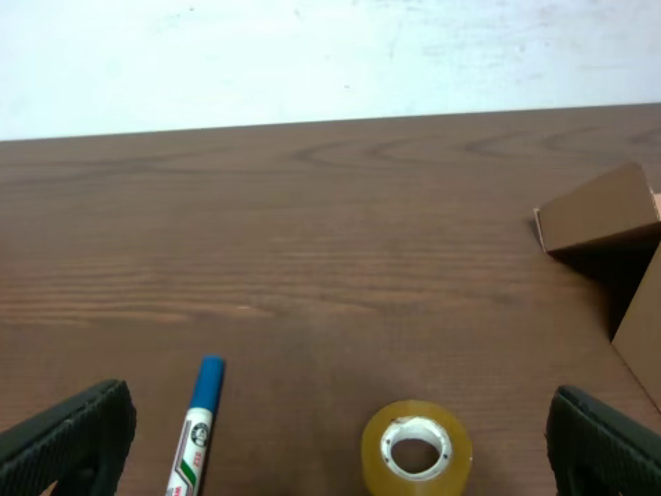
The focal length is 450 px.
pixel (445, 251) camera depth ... 376mm
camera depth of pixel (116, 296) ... 359mm
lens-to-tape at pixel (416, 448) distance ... 245mm
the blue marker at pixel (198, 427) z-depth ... 247mm
